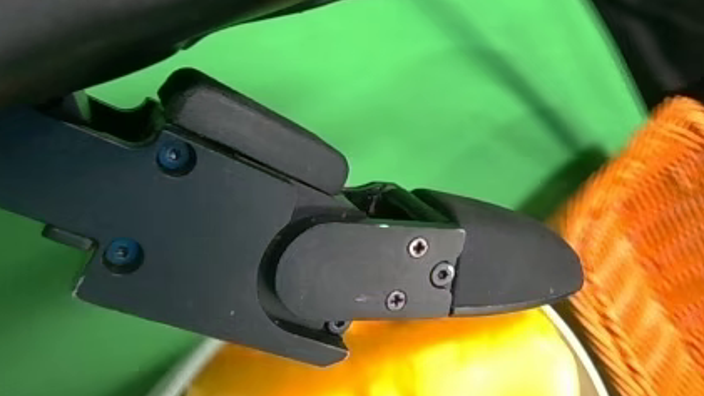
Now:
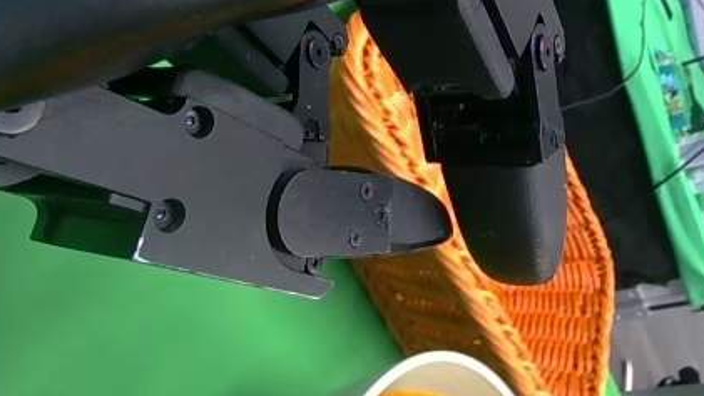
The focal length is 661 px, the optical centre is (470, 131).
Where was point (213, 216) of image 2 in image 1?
on the gripper
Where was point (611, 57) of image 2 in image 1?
out of view
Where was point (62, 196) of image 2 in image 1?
on the gripper
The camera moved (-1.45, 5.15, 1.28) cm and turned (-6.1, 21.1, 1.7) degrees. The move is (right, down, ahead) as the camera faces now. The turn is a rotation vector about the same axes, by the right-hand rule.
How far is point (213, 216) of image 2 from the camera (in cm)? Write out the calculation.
In image 1: it moves with the camera, so can't triangulate
Depth by eye ≈ 9.2 cm
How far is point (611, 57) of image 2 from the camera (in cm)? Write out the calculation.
In image 1: out of view, so can't triangulate
Depth by eye ≈ 92.2 cm
